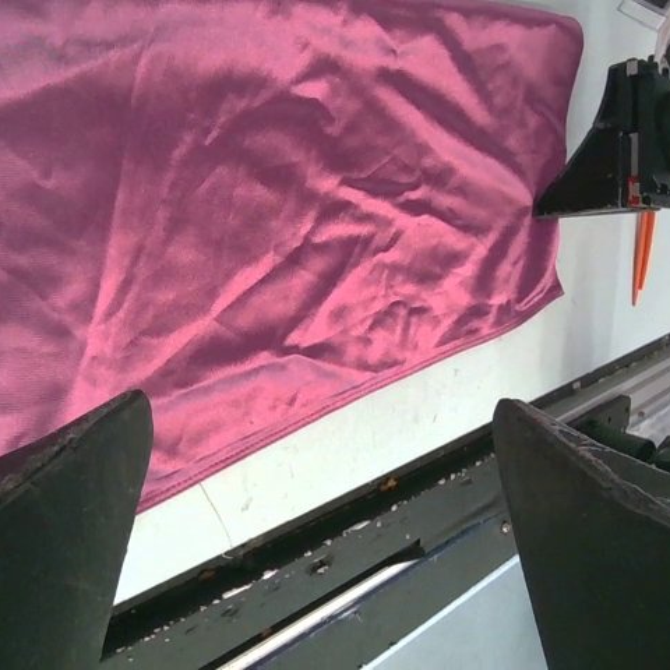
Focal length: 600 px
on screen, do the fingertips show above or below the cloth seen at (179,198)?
below
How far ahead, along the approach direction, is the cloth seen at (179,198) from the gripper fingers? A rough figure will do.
15 cm
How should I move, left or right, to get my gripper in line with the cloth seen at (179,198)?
left
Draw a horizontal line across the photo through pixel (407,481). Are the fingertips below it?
no
